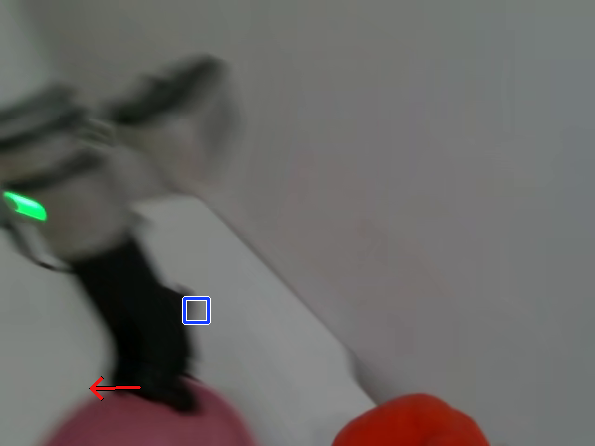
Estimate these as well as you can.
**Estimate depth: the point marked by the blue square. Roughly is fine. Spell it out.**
sixty-three centimetres

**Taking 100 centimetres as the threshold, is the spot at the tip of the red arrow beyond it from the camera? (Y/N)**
N

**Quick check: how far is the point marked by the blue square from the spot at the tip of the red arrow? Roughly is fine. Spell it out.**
fifteen centimetres

